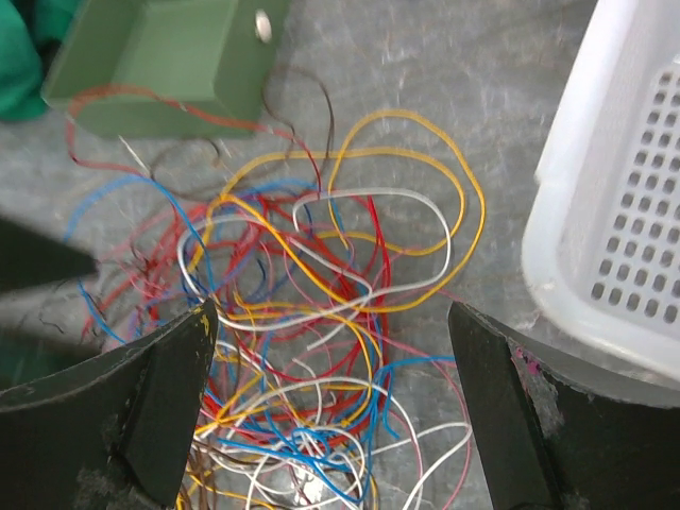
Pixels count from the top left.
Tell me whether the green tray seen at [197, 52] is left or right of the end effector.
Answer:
In this image, the green tray seen at [197, 52] sits on the gripper's left.
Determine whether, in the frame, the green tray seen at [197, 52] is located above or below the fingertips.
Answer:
In the frame, the green tray seen at [197, 52] is above the fingertips.
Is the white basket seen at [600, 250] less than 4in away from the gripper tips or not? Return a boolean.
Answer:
False
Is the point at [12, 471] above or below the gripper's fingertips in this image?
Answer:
The point at [12, 471] appears below the gripper's fingertips in the image.
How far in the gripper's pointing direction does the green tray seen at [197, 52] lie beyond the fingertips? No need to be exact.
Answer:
Along the gripper's pointing direction, the green tray seen at [197, 52] lies ahead of the fingertips by 36cm.
